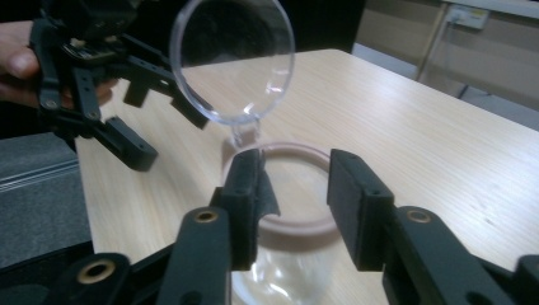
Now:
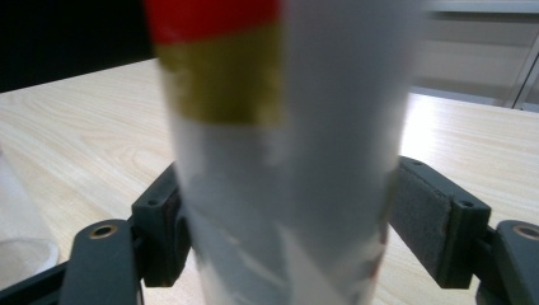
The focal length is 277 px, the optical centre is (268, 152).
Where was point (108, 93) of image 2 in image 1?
[295, 87]
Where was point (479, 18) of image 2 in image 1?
out of view
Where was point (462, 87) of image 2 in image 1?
out of view
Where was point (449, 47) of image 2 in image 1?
out of view
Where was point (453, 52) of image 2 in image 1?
out of view
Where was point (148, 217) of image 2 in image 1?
on the gripper
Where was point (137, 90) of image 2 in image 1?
[321, 92]
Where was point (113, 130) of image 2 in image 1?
[315, 135]
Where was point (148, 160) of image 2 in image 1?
hidden
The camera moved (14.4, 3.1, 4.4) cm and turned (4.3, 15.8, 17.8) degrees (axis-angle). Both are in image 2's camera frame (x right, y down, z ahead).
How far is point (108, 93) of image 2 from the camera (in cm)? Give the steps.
In image 1: (295, 87)
Lens distortion: small
Corrected for the turn = (295, 87) rotated by (-4.3, -15.8, -17.8) degrees = (201, 114)
Parallax in x = 201 - 108 = 93 px
Pixels from centre = 201 - 268 = -67 px
Depth = (focal length * move right - pixels from centre * move ahead) / parallax = (277 * 14.4 - (-67) * 4.4) / 93 = (3988.8 - (-294.8)) / 93 = 4283.6 / 93 = 46.1 cm
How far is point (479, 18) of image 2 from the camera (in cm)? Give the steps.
In image 1: out of view, so can't triangulate
Depth by eye ≈ 89.3 cm
